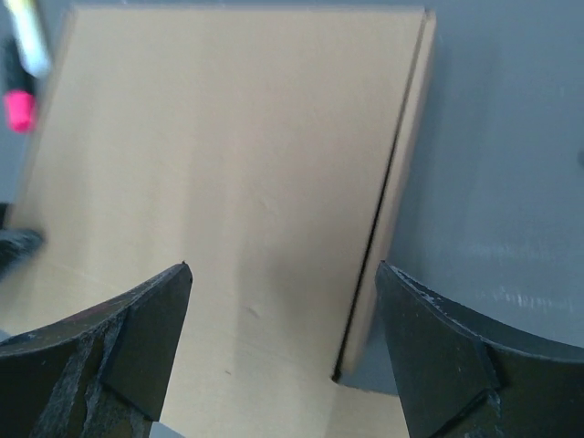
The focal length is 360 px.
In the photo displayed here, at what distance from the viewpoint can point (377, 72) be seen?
0.18m

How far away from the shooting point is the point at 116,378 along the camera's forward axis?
0.279ft

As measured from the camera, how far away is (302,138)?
0.611ft

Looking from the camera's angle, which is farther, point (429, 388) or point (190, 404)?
point (190, 404)

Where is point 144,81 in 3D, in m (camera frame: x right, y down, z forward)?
(-0.095, -0.090, 0.228)

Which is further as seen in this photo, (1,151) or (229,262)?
(1,151)

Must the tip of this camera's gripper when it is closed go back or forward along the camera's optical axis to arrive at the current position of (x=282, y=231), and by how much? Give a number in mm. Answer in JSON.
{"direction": "forward", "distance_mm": 36}

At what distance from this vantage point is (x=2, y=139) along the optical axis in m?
0.37

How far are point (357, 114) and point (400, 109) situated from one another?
0.02 meters

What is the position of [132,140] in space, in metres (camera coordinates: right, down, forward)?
(-0.101, -0.052, 0.226)

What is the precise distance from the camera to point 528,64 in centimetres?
21.4

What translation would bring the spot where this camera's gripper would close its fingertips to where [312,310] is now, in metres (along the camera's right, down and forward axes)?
(0.014, 0.024, 0.027)

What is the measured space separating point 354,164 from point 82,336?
0.14m

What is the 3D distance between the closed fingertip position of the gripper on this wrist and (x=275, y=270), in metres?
0.04

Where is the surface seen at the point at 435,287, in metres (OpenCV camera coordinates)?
(0.087, 0.040, 0.216)

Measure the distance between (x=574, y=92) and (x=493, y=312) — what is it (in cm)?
13.6

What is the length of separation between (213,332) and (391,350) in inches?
4.05

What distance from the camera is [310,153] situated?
18.4 cm

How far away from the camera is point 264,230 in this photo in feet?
0.62

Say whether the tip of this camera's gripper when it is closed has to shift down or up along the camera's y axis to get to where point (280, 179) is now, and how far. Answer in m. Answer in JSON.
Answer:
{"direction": "up", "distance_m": 0.043}

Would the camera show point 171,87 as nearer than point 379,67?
No

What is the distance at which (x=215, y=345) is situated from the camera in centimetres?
19.2

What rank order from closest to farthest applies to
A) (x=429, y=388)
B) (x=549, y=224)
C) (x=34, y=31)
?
(x=429, y=388)
(x=549, y=224)
(x=34, y=31)

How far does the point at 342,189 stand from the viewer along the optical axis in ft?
0.58

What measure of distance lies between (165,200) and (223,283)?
6.2 cm

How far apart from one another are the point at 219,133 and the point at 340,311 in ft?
0.39

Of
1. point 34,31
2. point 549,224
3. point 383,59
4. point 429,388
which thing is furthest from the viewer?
point 34,31
